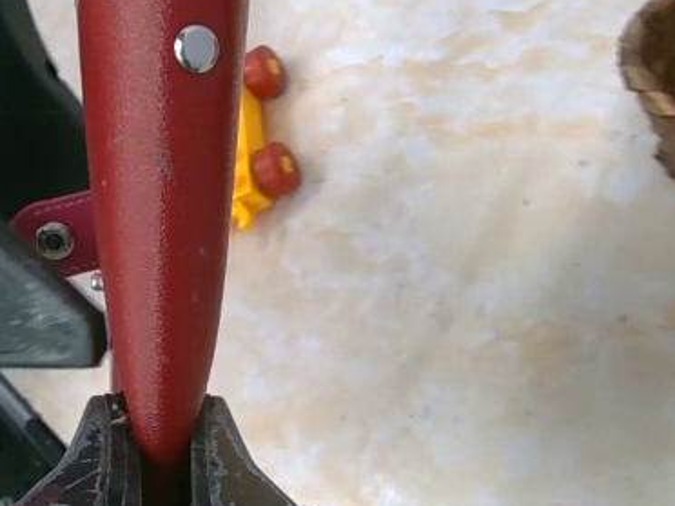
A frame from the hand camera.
Pick the farther one: point (x=599, y=292) or point (x=396, y=260).
1. point (x=396, y=260)
2. point (x=599, y=292)
1. point (x=396, y=260)

Given point (x=173, y=418) and point (x=342, y=392), return the one closer to the camera.
1. point (x=342, y=392)
2. point (x=173, y=418)
2. point (x=173, y=418)

Please estimate how far point (x=599, y=292) lies from point (x=126, y=236).
1. 0.17 meters
2. 0.25 meters
3. 0.34 meters
4. 0.48 meters
2. 0.25 meters

Depth ordering question: point (x=452, y=323) in front of point (x=126, y=236) relative to the camera?
1. No
2. Yes
1. No

What's the depth of point (x=153, y=26) in this frame?
1. 0.11 meters
2. 0.49 meters
3. 0.23 meters
4. 0.05 meters
1. 0.11 meters

Could you tell me how far apart point (x=153, y=26) and point (x=342, y=392) really are?
1. 0.27 meters
2. 0.39 meters
3. 0.57 meters
1. 0.27 meters

